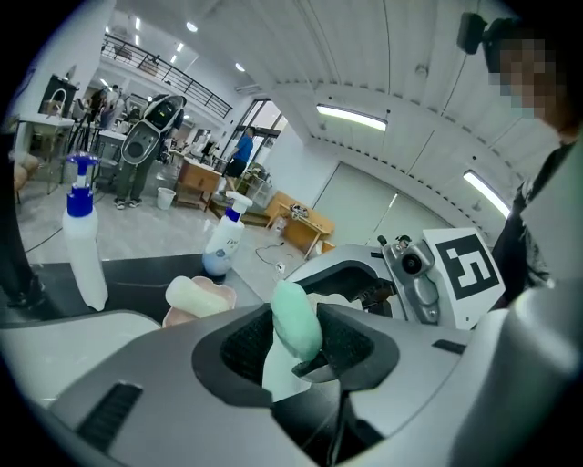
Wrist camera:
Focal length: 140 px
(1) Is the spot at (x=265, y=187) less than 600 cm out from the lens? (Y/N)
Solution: Y
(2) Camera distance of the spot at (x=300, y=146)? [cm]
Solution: about 380.5 cm
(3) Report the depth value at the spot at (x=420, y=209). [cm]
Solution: about 262.5 cm
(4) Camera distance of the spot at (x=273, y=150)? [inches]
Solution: about 164.6 in
